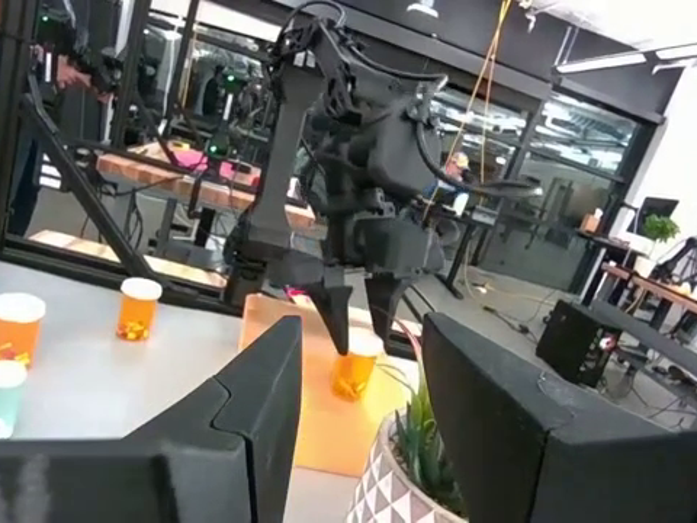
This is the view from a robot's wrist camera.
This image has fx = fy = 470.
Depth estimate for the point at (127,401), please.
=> 45.3 centimeters
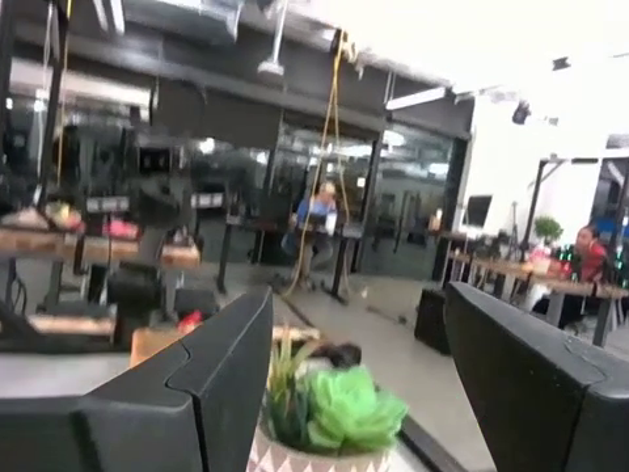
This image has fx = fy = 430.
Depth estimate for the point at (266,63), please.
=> 443.2 centimeters
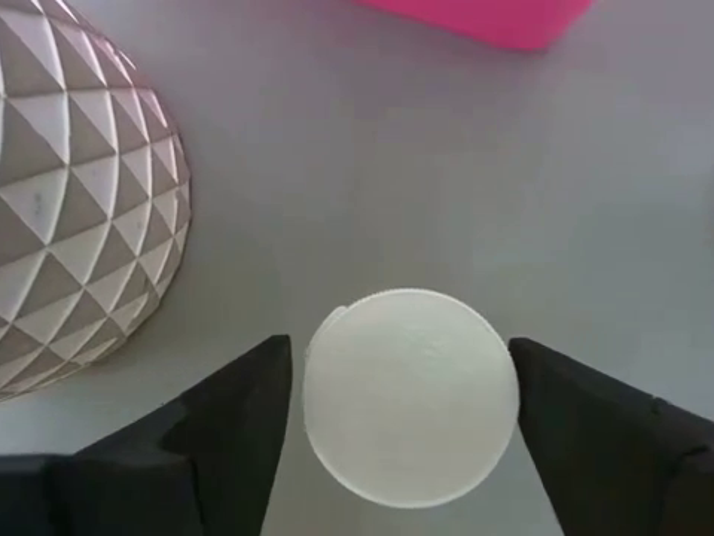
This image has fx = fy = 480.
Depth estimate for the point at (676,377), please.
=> 15.5 centimeters
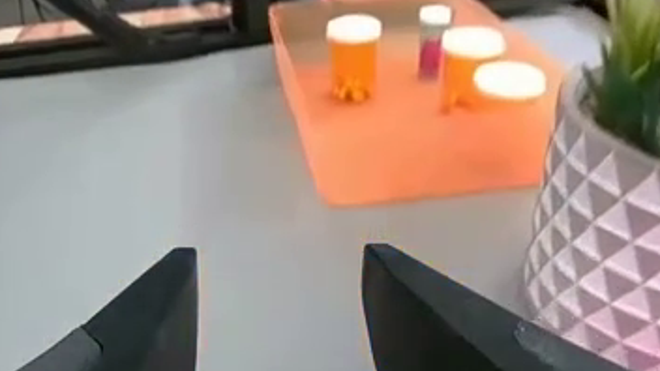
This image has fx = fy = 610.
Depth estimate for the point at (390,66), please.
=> 61.4 centimeters
